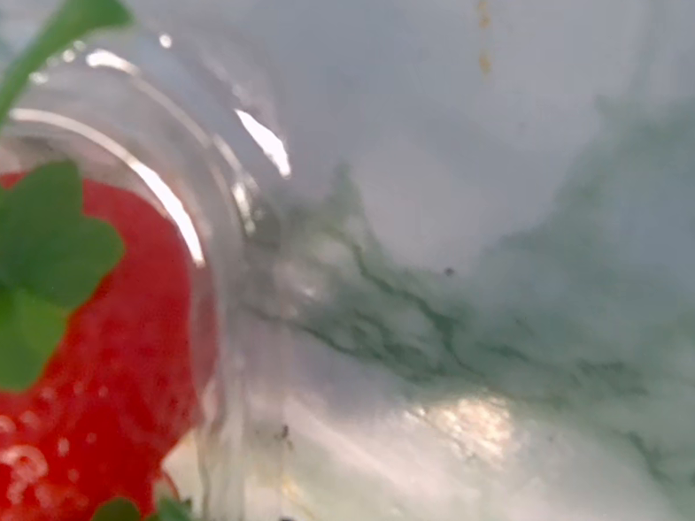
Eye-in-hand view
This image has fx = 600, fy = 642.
> The point at (72, 403) is how far from the camera in cm?
7.0
> Quick sanity check: the point at (680, 348) more than 4.8 cm out from the camera? Yes or no?
yes
> How far off is the point at (222, 124) from whoever took this picture in cm?
9.3
> what is distance of the point at (132, 18) to the camera
(Unit: cm)
8.8
> I'd like the distance from the camera to the point at (460, 193). (Unit: cm)
9.2
> Please report the distance between the lens and the point at (394, 90). (Unit: cm)
8.7
> Kindly provide the distance between the point at (132, 18) and the point at (460, 193). (Unit: cm)
5.7
